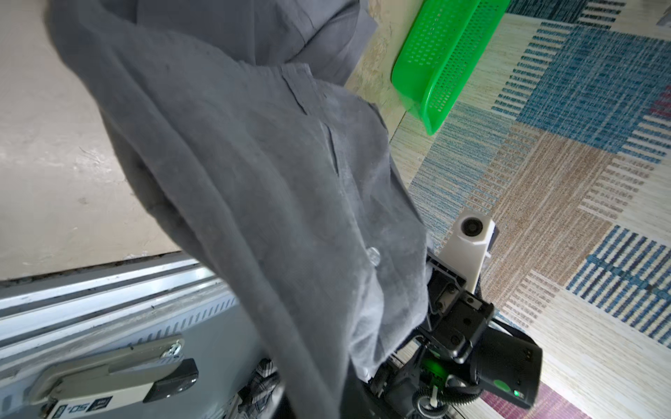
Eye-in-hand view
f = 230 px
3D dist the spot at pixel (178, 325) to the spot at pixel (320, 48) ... 38.7 cm.
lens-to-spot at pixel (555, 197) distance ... 53.9 cm.
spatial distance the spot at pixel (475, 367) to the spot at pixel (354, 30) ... 38.6 cm.
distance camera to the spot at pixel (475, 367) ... 26.2 cm.
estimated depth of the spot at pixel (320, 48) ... 25.3 cm.
